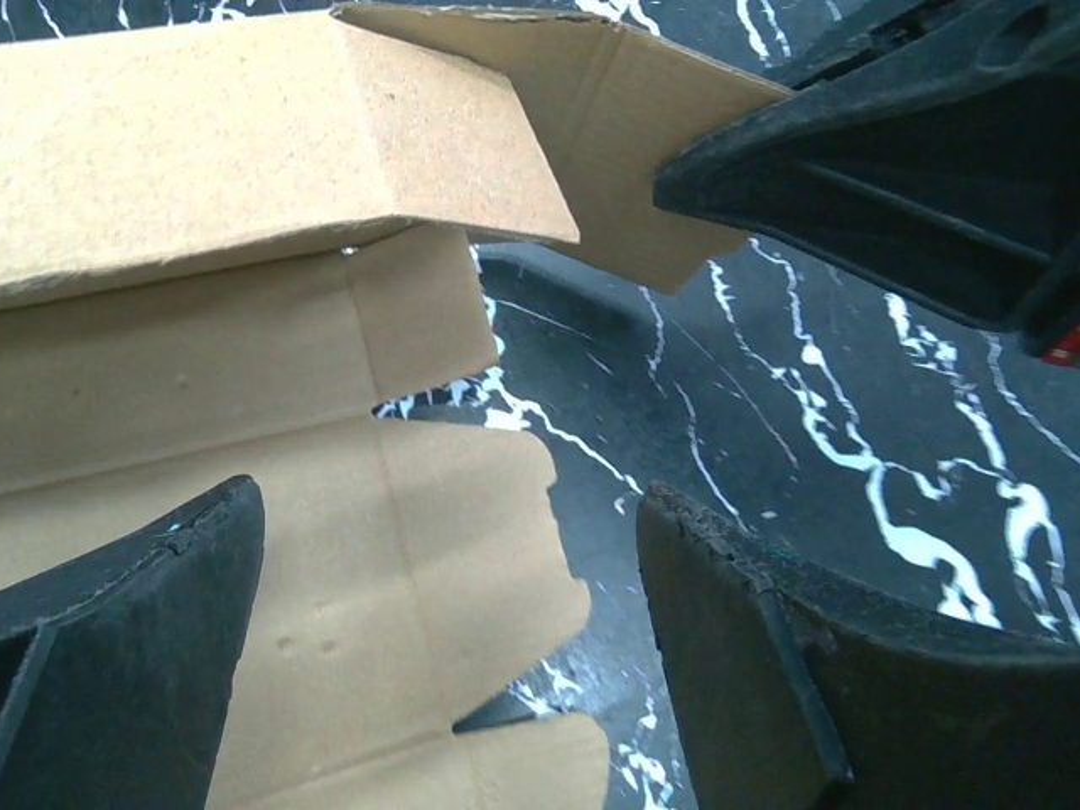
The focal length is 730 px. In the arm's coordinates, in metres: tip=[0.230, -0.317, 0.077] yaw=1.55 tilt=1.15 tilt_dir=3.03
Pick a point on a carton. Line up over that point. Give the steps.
Carton: pixel (117, 269)
Going straight down, the gripper lands at: (410, 529)
Offset right in the image ≈ -0.057 m
Offset up in the image ≈ 0.026 m
Image right, in the arm's axes = (cos(yaw), sin(yaw)) = (cos(1.55), sin(1.55)) = (0.021, 1.000)
Image up, in the arm's axes = (-sin(yaw), cos(yaw)) = (-1.000, 0.021)
Move = offset right × image right + offset up × image up = -0.057 × (0.021, 1.000) + 0.026 × (-1.000, 0.021) = (-0.027, -0.056) m
Goal = tip + move = (0.230, -0.317) + (-0.027, -0.056) = (0.203, -0.373) m
Distance to move = √((-0.027)² + (-0.056)²) = 0.062 m
Already lined up (within 0.02 m)? 0.062 ≥ 0.02, so no
